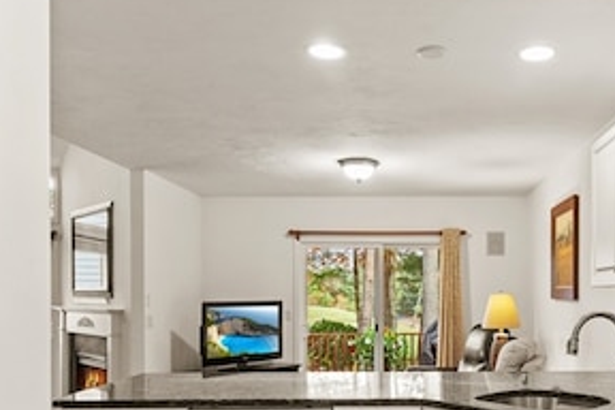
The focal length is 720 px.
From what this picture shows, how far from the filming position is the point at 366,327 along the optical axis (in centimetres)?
751

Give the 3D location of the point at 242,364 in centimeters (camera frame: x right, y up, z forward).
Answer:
(-60, -152, 690)

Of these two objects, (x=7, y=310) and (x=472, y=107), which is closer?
(x=7, y=310)

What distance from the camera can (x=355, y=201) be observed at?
761 cm

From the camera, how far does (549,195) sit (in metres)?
5.89

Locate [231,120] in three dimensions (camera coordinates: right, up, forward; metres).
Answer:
(-0.42, 0.48, 4.42)

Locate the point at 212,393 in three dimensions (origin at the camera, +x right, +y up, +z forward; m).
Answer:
(-0.40, -0.82, 3.13)

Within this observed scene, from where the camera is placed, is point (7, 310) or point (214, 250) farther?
point (214, 250)

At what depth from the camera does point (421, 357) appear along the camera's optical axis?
739cm

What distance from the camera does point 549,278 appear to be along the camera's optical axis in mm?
5878

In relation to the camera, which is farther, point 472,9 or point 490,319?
point 490,319

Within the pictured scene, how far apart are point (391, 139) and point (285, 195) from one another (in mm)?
2856

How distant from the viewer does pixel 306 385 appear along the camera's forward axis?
333 centimetres

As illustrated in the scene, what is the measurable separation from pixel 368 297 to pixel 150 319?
7.75 feet

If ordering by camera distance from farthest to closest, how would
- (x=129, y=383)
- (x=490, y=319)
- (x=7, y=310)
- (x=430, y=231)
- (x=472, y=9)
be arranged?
1. (x=430, y=231)
2. (x=490, y=319)
3. (x=129, y=383)
4. (x=472, y=9)
5. (x=7, y=310)

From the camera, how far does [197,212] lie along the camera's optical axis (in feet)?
24.8

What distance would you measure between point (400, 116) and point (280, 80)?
88cm

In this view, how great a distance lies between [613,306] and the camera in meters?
4.04

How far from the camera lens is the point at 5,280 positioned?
0.93 m

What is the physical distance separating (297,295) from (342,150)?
2.74 metres

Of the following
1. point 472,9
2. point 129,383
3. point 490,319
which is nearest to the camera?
point 472,9

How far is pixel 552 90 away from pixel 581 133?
100 centimetres

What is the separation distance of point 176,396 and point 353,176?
2.72m
